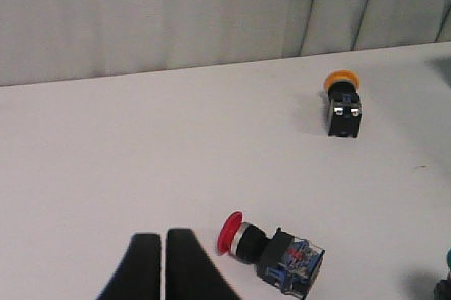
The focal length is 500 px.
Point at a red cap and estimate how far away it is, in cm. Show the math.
Pixel: (230, 225)
Endpoints: (219, 253), (238, 211)
Apparent span = sqrt((238 - 219)^2 + (253 - 211)^2) = 46 px
Real span ≈ 3.7 cm
Depth = focal length * real span / apparent span = 500 * 3.7 / 46 = 40.2 cm
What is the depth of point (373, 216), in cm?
44.9
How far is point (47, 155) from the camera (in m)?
0.533
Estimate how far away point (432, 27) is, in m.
0.698
